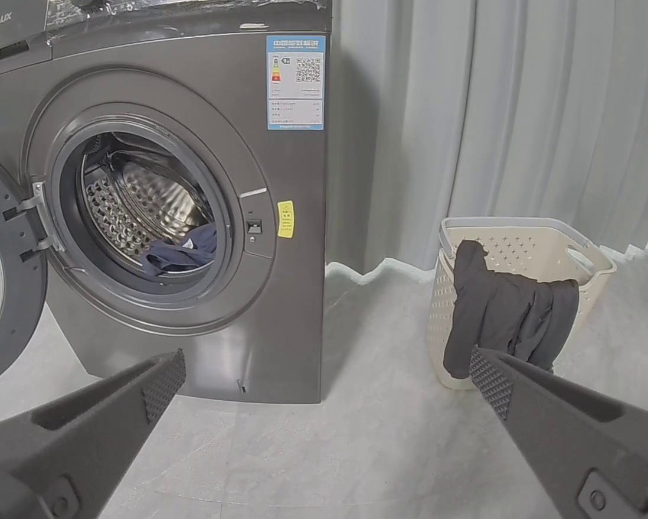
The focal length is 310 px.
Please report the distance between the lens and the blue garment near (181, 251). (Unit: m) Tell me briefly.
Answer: It's 0.589 m away.
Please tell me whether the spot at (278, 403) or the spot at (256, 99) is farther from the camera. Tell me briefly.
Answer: The spot at (278, 403) is the farther one.
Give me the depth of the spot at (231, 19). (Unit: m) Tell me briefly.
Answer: Its depth is about 0.266 m.
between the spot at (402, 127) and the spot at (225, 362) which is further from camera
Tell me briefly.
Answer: The spot at (402, 127) is further away.
